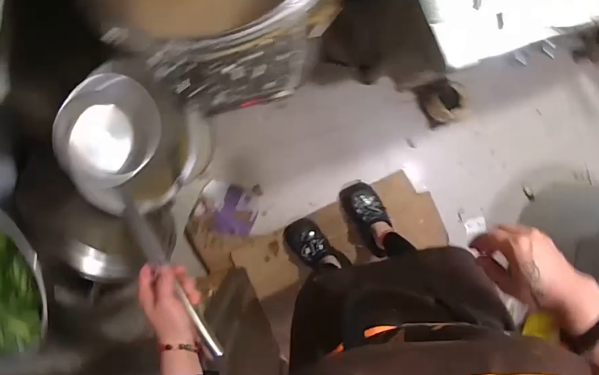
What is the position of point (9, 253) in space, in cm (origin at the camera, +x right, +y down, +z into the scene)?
(-76.6, 20.5, 89.3)

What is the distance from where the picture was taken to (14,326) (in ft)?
2.79

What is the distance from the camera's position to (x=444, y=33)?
591 mm

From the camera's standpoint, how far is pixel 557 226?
4.441 ft

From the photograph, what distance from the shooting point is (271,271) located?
4.599ft

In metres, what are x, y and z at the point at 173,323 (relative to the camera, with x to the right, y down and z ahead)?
(-0.162, 0.179, 0.498)

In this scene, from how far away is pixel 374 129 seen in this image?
1.38m

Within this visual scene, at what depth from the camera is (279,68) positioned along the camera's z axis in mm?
609

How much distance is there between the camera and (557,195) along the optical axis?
4.481ft

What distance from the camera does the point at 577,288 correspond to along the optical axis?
0.35 meters

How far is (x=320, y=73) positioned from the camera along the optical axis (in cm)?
134.0
